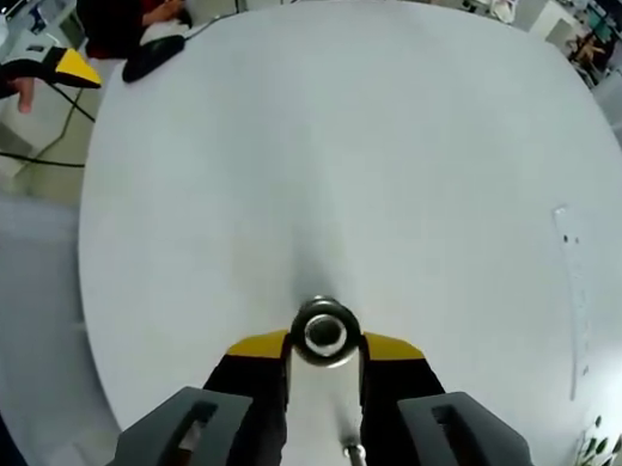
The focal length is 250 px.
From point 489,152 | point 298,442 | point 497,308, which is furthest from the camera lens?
point 489,152

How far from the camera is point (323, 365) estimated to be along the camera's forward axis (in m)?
0.117

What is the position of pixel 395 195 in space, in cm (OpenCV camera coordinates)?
(7.4, -3.3, 21.2)

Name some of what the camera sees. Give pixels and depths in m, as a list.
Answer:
- large washer (323,307): 0.125 m

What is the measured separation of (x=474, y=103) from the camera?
239 mm

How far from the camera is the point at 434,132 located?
0.227 meters

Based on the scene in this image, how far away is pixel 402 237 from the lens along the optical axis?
20.3 centimetres

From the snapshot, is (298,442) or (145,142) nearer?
(298,442)

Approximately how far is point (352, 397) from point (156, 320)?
0.182 metres

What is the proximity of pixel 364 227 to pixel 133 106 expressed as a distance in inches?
12.97

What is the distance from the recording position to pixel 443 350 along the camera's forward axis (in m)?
0.180

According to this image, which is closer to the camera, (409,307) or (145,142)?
(409,307)

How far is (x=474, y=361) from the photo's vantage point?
17.6 centimetres

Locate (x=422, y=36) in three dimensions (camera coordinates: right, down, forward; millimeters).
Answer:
(169, -297, 270)

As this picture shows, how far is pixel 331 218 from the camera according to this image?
0.208 meters

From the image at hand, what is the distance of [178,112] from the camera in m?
0.239

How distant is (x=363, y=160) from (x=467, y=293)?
6.04 inches

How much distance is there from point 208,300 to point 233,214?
0.250 feet
